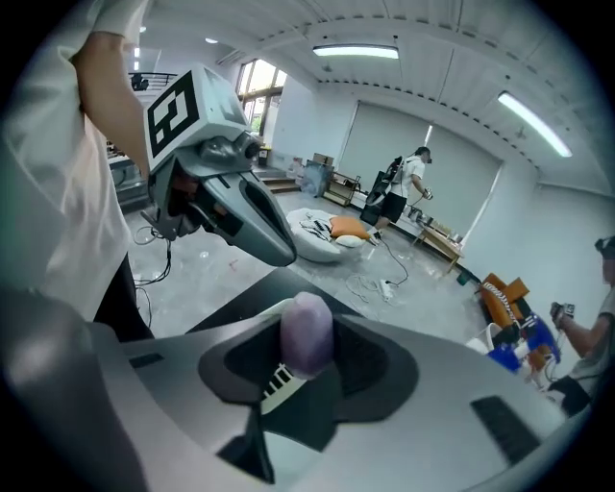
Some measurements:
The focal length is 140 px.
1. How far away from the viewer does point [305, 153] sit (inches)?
134.7in
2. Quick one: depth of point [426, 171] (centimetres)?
227.0cm
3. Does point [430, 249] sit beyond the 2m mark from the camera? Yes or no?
yes
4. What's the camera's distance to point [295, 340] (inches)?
3.0in
